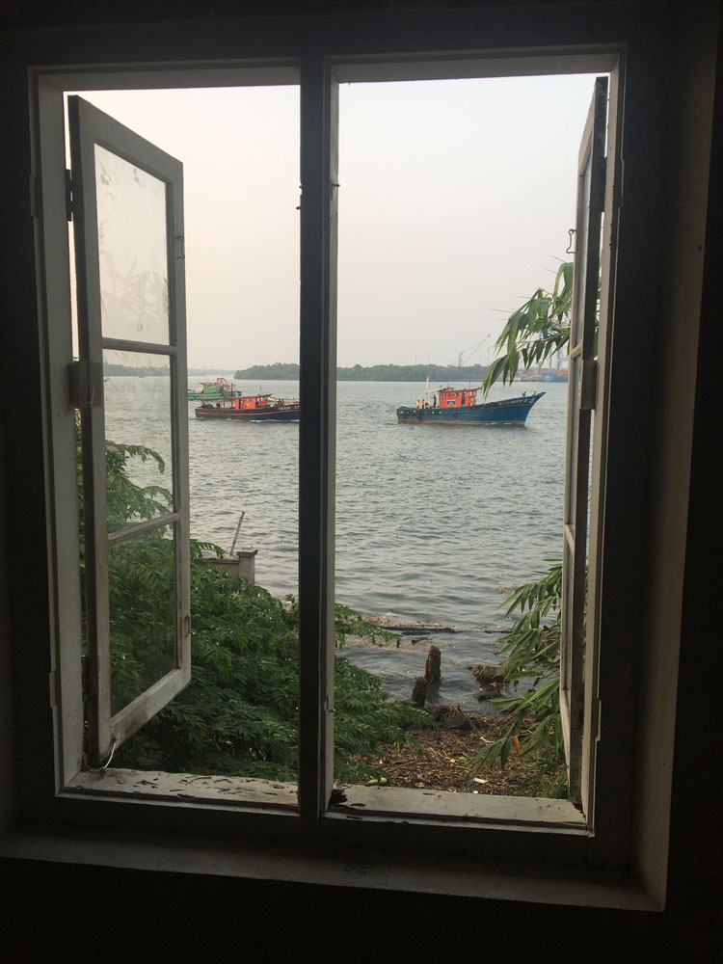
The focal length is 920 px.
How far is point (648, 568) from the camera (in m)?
1.459
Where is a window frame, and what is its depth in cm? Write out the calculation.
Position in the image: (322, 422)
Edges: (328, 58), (345, 816)
Apparent size = √((345 - 328)² + (816 - 58)²) = 758 px
Actual size ≈ 121.3 cm
Depth = focal length · actual size / apparent size = 920 · 121.3 / 758 = 147.2 cm
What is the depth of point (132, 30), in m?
1.467
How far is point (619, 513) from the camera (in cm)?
145.9
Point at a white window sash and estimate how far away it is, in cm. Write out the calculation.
Position in the image: (579, 429)
Edges: (570, 790), (599, 77)
Apparent size = √((599 - 570)² + (790 - 77)²) = 714 px
Actual size ≈ 116.7 cm
Depth = focal length · actual size / apparent size = 920 · 116.7 / 714 = 150.4 cm
